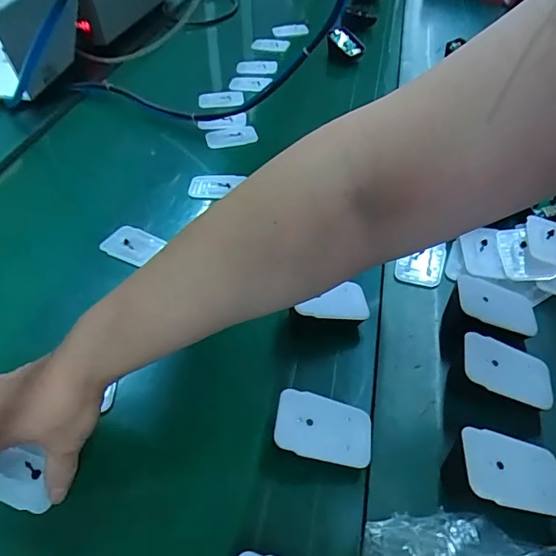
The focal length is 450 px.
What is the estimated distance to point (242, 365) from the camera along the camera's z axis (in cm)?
39.2

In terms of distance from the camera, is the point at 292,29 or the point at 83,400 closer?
the point at 83,400

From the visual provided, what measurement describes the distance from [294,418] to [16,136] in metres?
0.645

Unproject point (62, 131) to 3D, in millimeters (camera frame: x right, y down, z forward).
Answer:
(-331, -225, 693)

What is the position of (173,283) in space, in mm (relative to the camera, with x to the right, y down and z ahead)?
(-56, 3, 244)

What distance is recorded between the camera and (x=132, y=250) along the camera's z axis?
0.488 meters

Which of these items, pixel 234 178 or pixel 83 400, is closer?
pixel 83 400

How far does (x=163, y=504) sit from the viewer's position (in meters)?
0.355

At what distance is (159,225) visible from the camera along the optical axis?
535 mm

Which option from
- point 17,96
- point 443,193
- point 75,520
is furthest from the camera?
point 17,96

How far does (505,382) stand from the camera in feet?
1.075

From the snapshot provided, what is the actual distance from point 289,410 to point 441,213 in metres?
0.173

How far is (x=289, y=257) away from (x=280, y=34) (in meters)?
0.839

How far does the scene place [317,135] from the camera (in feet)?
0.763

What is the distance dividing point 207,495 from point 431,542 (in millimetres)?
180

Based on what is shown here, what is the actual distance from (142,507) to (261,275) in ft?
0.752

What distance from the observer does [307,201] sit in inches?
8.74

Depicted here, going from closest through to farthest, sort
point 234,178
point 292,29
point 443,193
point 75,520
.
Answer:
point 443,193 < point 75,520 < point 234,178 < point 292,29

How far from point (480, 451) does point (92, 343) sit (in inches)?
9.81

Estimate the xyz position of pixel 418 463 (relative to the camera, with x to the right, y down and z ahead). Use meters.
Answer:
(0.100, 0.133, 0.323)

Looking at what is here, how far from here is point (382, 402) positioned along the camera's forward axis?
0.350m

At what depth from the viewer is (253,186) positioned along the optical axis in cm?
23.3

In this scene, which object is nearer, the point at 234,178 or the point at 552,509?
the point at 552,509
